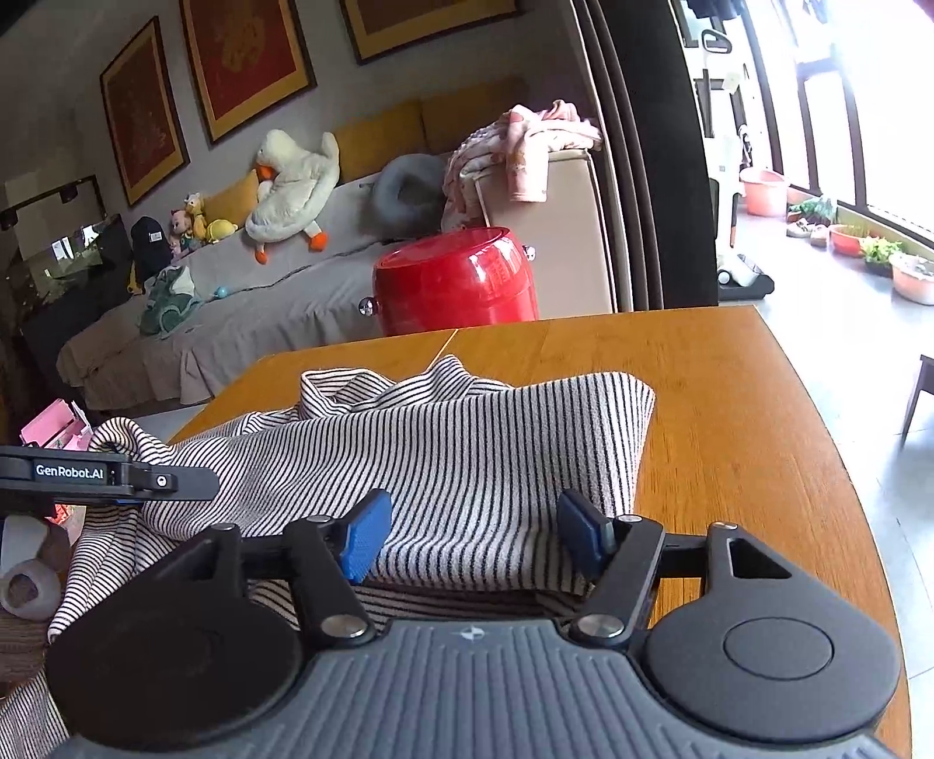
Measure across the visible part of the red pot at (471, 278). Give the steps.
Actual size ~ 24.1 cm
Opposite edges: (373, 288), (531, 271)
Apparent size = sqrt((531 - 373)**2 + (288 - 271)**2) = 159 px
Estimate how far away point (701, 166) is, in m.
1.065
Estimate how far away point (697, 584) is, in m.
0.125
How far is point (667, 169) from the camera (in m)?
1.053
